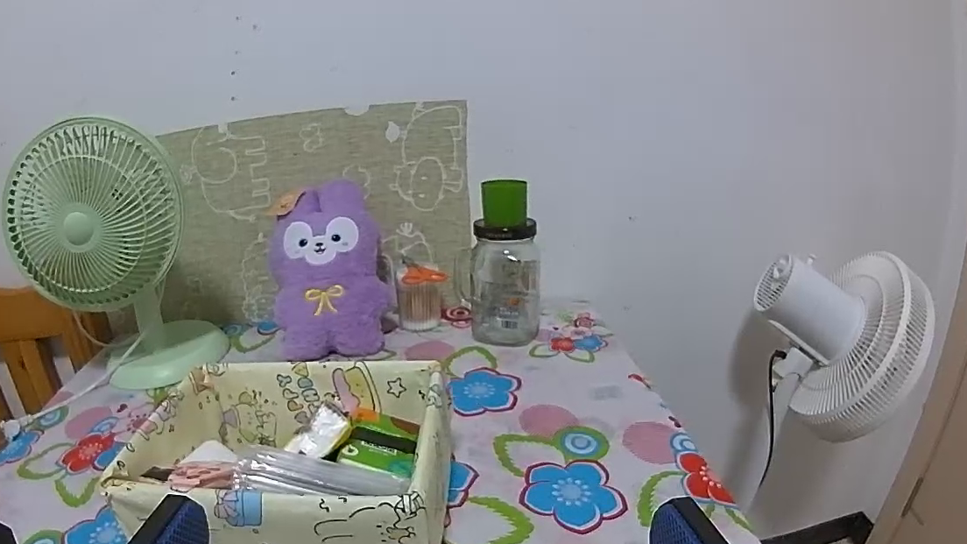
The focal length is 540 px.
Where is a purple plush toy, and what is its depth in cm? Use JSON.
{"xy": [332, 295], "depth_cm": 59.6}
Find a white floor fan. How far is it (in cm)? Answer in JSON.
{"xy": [857, 327], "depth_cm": 55.5}
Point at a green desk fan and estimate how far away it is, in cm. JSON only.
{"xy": [93, 208], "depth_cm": 44.6}
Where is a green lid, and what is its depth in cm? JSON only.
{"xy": [502, 196], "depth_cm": 55.9}
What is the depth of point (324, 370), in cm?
38.8
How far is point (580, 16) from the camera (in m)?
0.581
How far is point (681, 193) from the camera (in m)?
0.682
